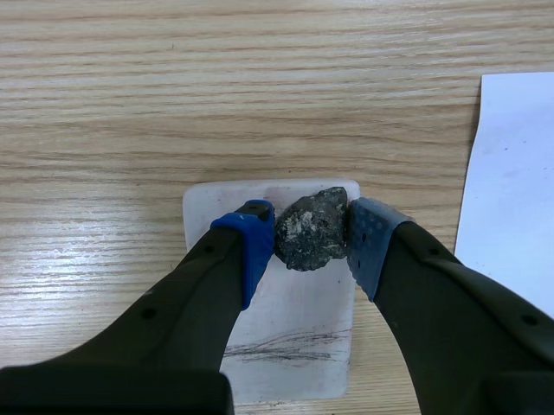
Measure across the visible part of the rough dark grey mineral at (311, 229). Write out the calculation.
Actual size ≈ 2.7 cm
Edge pixels: (275, 229), (344, 229)
Size in the image = 344 - 275 = 69 px
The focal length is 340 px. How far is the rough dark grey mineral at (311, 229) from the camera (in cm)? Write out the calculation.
Distance = focal length · actual size / size in the image = 340 · 2.7 / 69 = 13.3 cm
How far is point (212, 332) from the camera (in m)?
0.095
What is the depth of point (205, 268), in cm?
9.1
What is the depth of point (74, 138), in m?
0.123
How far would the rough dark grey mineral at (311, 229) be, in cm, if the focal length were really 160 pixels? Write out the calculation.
Distance = focal length · actual size / size in the image = 160 · 2.7 / 69 = 6.3 cm
